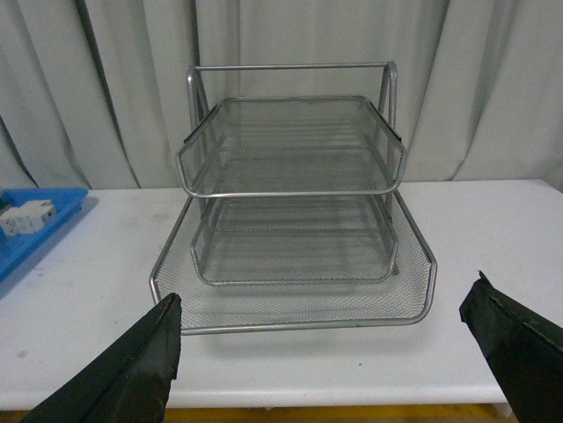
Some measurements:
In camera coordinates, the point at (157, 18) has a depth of 55.4 cm.
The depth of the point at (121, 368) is 7.0 cm.
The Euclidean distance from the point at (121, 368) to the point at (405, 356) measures 37.6 cm.
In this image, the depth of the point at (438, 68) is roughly 60.0 cm.
